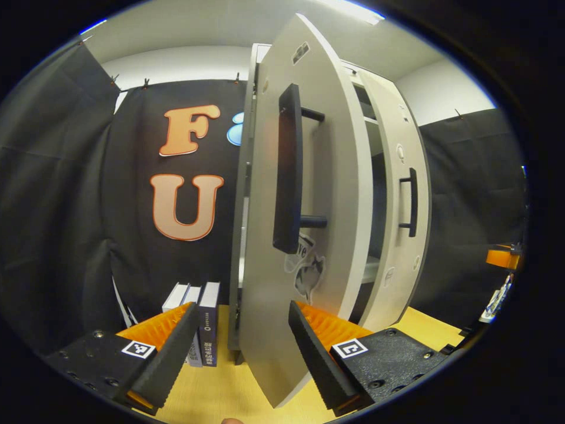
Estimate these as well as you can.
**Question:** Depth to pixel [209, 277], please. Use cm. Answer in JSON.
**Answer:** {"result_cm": 73.5}

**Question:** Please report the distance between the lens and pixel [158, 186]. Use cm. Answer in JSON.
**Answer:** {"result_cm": 65.2}

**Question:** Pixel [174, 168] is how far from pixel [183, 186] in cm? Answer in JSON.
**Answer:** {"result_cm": 10.5}

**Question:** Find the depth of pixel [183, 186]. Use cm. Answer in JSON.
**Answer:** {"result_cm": 68.5}

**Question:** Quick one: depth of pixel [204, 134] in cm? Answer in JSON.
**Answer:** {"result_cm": 71.6}

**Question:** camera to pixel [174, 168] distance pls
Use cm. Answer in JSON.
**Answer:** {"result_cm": 67.3}

